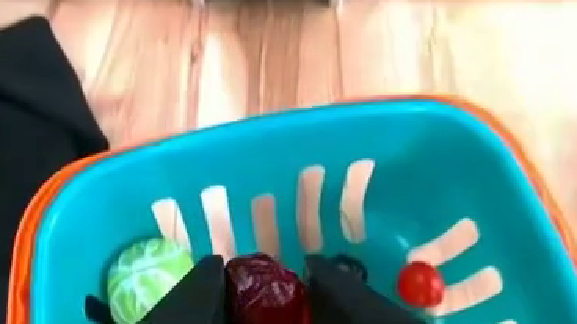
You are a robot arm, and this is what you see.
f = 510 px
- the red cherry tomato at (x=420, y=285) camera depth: 27.3 cm
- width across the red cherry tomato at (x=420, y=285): 2.4 cm
